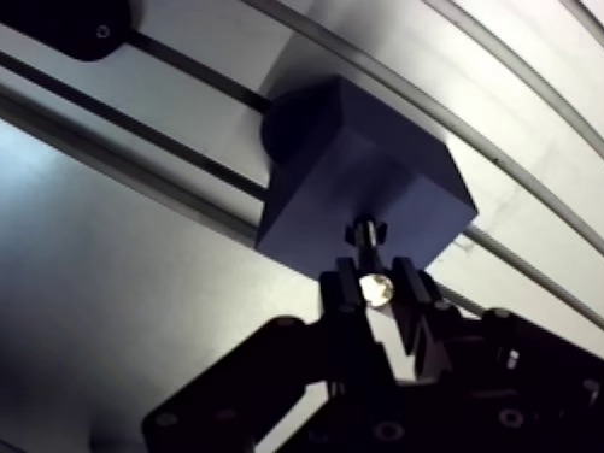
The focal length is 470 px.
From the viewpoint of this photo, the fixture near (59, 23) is 20.4 cm away.
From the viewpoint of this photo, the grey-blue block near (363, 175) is 18.9 cm away.
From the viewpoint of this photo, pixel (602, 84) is 22.1 cm away.
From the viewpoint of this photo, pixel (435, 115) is 24.8 cm away.
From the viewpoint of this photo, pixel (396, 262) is 17.2 cm away.
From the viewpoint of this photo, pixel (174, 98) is 24.4 cm away.
